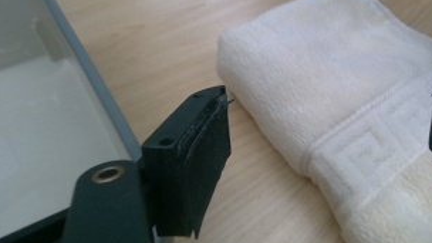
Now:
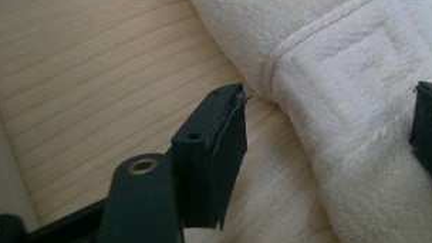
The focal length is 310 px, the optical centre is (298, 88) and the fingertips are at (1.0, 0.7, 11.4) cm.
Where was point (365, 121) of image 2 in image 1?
[364, 187]
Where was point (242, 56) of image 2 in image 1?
[288, 151]
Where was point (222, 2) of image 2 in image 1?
[275, 119]
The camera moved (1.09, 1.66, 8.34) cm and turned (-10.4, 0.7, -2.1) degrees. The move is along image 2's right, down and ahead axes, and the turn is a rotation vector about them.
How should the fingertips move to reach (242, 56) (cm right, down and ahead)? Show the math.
In image 1: (288, 151)
Lens distortion: small
Corrected for the turn = (288, 151) rotated by (10.4, -0.7, 2.1) degrees = (283, 93)
Parallax in x = 283 - 242 = 41 px
Pixels from centre = 283 - 298 = -15 px
Depth = (focal length * move right - pixels from centre * move ahead) / parallax = (310 * 1.09 - (-15) * 8.34) / 41 = (337.9 - (-125.1)) / 41 = 463 / 41 = 11.3 cm
Right of the camera = (x - centre x) * depth / focal length = (242 - 298) * 11.3 / 310 = -2.0 cm
Down from the camera = (y - centre y) * depth / focal length = (56 - 88) * 11.3 / 310 = -1.2 cm
Offset = (right, down, depth) - fingertips = (-2.0, -1.2, 11.3) - (1.0, 0.7, 11.4) = (-3.0, -1.9, -0.1) cm
Is that point where the fingertips would close? no
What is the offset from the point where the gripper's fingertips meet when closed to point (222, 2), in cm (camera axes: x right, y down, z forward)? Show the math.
In image 1: (275, 119)
Lens distortion: small
Corrected for the turn = (275, 119) rotated by (10.4, -0.7, 2.1) degrees = (271, 62)
Parallax in y = 62 - 2 = 60 px
Pixels from centre = 62 - 88 = -26 px
Depth = (focal length * move down - pixels from centre * move ahead) / parallax = (310 * 1.66 - (-26) * 8.34) / 60 = (514.6 - (-216.84)) / 60 = 731.44 / 60 = 12.2 cm
Right of the camera = (x - centre x) * depth / focal length = (222 - 298) * 12.2 / 310 = -3.0 cm
Down from the camera = (y - centre y) * depth / focal length = (2 - 88) * 12.2 / 310 = -3.4 cm
Offset = (right, down, depth) - fingertips = (-3.0, -3.4, 12.2) - (1.0, 0.7, 11.4) = (-4.0, -4.1, 0.8) cm
Is that point where the fingertips would close? no
